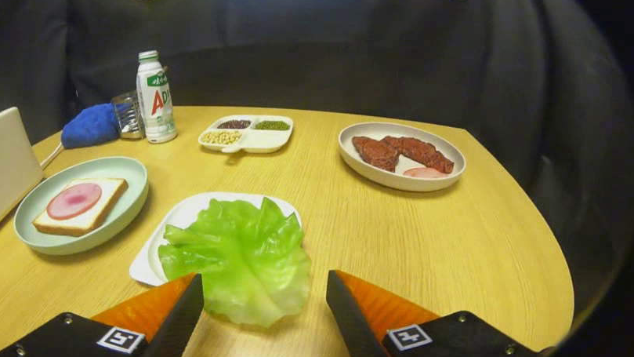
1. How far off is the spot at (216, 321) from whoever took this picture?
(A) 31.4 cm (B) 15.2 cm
B
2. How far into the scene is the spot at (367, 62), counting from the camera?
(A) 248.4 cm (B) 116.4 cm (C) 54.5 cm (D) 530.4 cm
C
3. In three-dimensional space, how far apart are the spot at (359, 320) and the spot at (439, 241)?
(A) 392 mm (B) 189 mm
B
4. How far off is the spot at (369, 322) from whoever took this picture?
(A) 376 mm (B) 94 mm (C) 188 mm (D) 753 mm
B
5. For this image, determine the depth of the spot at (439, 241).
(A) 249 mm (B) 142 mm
A
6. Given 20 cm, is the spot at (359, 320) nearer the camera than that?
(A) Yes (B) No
A
